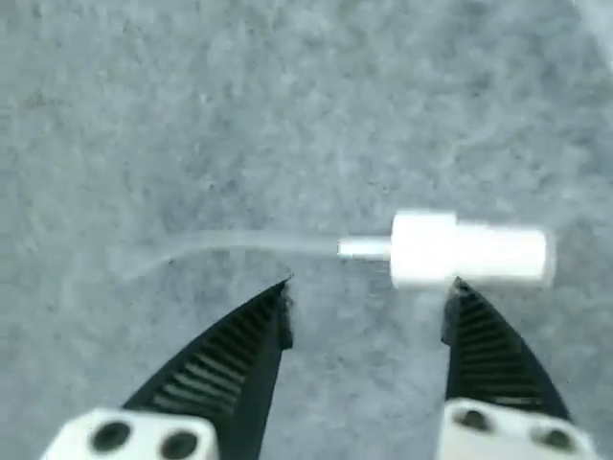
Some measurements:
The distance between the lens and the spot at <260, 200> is 13.2 centimetres.
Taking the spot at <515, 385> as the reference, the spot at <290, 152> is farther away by 3.7 centimetres.
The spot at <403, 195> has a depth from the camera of 11.6 centimetres.
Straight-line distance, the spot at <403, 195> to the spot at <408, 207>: 0.4 centimetres.
